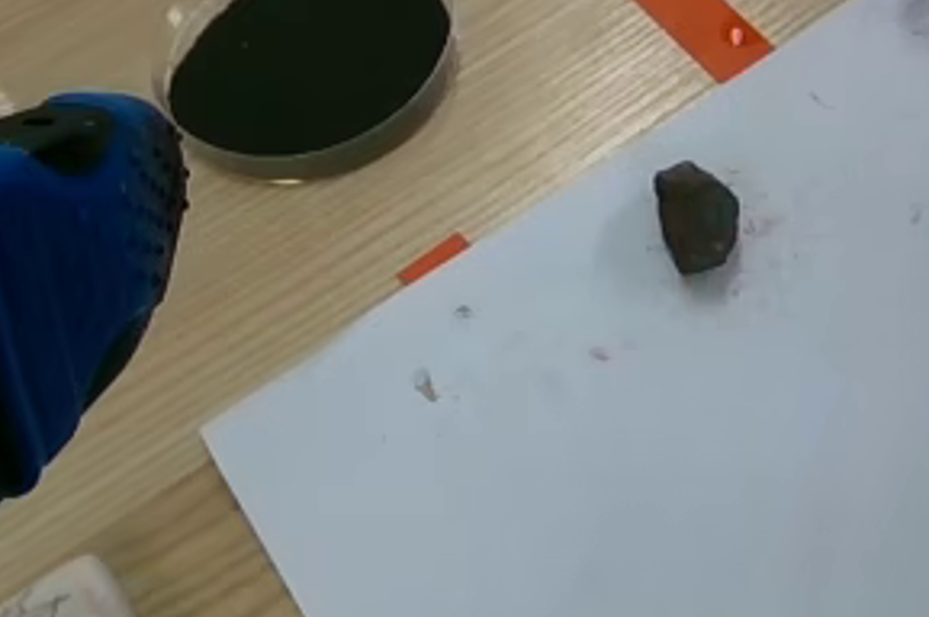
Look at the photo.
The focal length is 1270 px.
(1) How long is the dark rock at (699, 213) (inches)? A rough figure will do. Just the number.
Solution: 1
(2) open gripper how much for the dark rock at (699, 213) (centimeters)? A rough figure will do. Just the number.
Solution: 2
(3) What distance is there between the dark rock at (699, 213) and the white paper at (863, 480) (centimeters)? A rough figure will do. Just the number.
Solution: 7
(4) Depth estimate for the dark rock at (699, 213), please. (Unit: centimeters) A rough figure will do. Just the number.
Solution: 31
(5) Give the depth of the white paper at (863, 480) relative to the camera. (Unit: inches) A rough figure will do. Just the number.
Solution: 11
